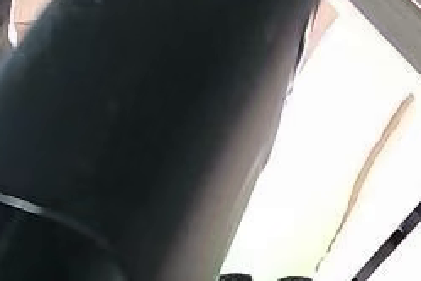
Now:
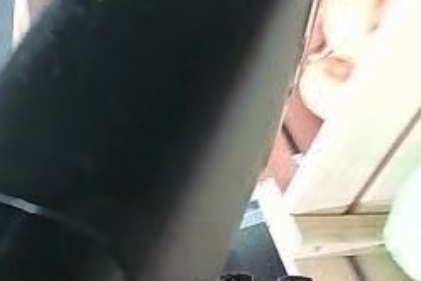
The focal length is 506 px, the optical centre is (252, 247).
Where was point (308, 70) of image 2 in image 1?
hidden
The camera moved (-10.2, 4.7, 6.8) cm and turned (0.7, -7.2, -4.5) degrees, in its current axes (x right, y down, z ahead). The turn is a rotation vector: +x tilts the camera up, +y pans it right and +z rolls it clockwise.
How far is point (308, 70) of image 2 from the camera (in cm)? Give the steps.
Same point in image 1: hidden, so can't triangulate
Depth ≈ 52.5 cm
